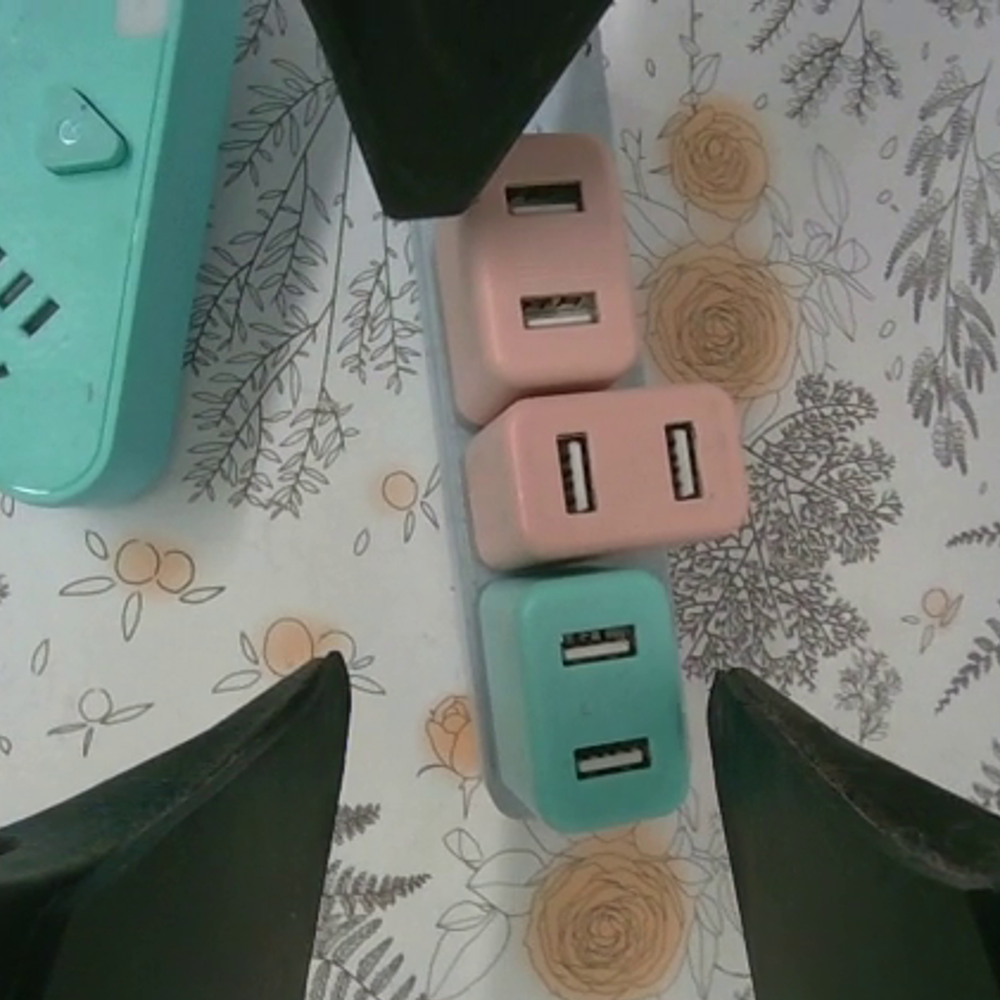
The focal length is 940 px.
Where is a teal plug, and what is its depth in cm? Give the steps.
Position in the image: (580, 704)
Opposite edges: (570, 574), (601, 829)
Size in pixels = √((601 − 570)² + (829 − 574)²) = 257 px
Real size ≈ 4.0 cm
Distance from the camera = focal length × real size / size in pixels = 940 × 4.0 / 257 = 14.6 cm
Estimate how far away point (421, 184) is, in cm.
12.7
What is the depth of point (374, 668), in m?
0.21
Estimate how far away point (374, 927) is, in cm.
21.0
